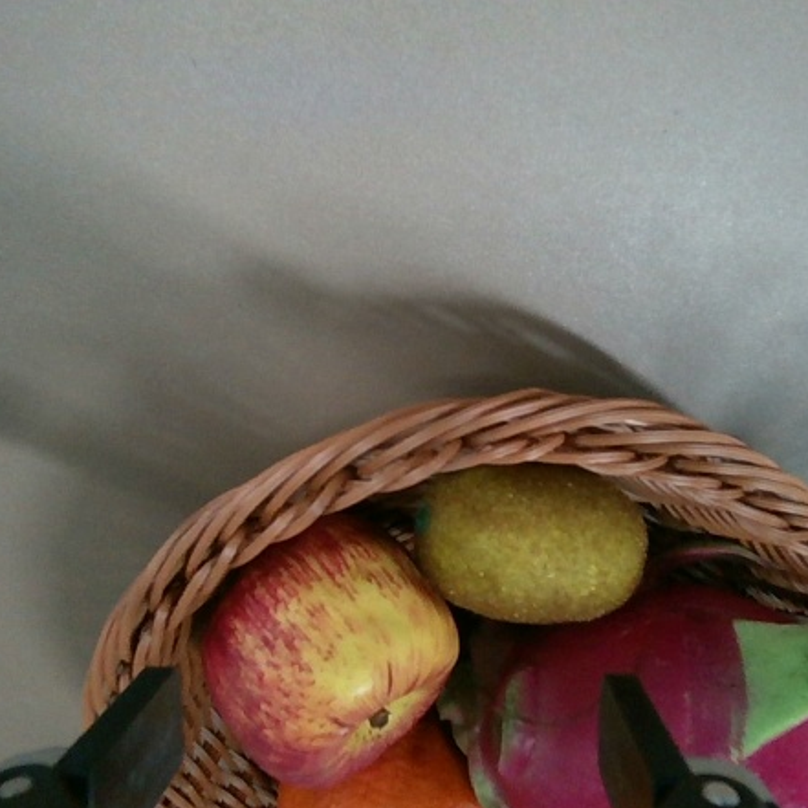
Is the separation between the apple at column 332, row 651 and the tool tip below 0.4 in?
no
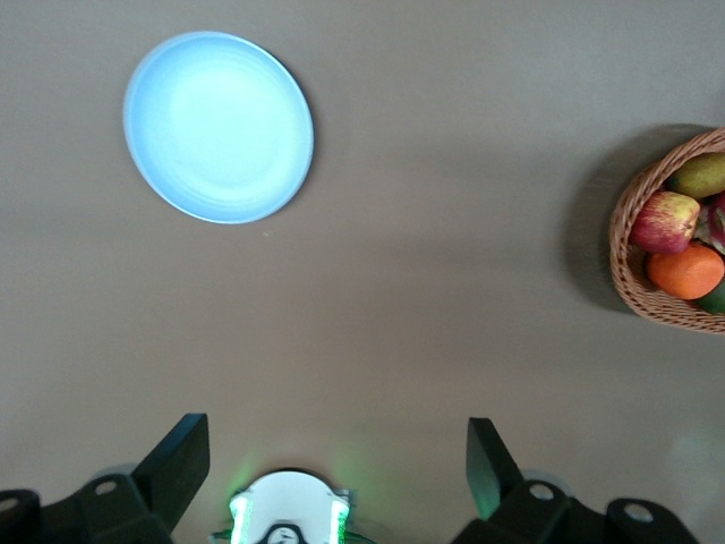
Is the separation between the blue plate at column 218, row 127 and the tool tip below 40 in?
yes
